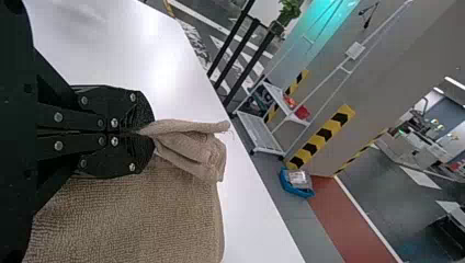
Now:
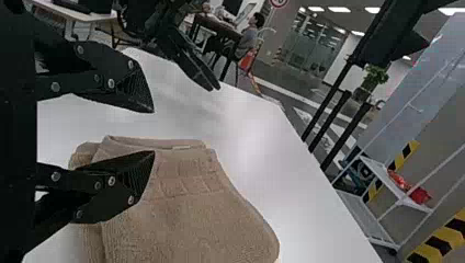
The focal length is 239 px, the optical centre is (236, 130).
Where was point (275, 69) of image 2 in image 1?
out of view
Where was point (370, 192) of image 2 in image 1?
[269, 113]
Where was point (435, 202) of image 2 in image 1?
[312, 117]
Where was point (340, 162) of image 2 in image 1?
[248, 88]
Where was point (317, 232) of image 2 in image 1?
[189, 115]
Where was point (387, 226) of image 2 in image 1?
[278, 138]
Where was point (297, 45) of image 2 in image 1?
out of view
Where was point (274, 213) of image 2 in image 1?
[154, 100]
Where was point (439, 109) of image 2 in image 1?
[325, 41]
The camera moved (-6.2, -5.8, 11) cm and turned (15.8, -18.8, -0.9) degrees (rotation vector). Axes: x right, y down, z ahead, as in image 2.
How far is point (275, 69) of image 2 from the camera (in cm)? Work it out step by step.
Same point in image 1: out of view, so can't triangulate
Depth ~ 615.1 cm
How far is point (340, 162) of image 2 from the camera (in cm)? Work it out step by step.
Same point in image 1: (248, 88)
Lens distortion: small
Corrected for the turn = (248, 88) rotated by (-15.8, 18.8, 0.9) degrees = (331, 155)
Shift in x = 331 - 340 = -9 px, too small to triangulate
Depth ~ 271.6 cm
